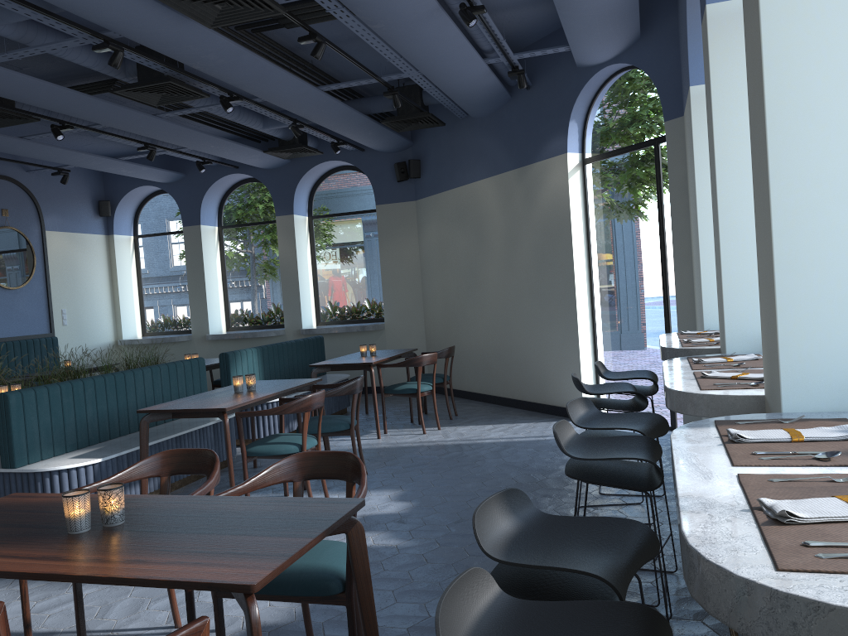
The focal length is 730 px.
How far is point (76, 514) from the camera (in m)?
2.202
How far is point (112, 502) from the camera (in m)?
2.252
